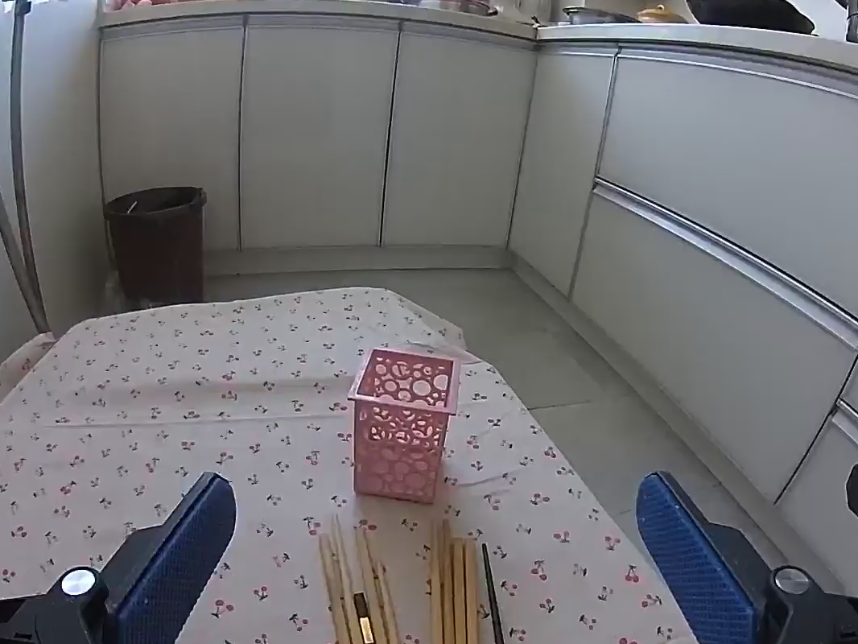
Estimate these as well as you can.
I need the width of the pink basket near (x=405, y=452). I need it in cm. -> 6.7cm
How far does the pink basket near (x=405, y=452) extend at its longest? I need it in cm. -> 12.0cm
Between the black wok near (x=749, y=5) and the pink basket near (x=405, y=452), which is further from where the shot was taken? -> The black wok
